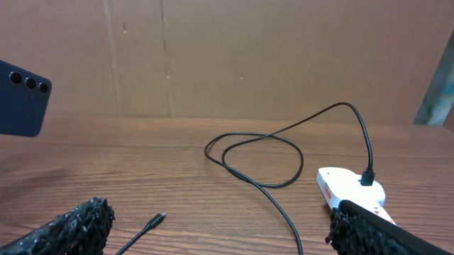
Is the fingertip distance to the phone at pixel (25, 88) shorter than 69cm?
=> Yes.
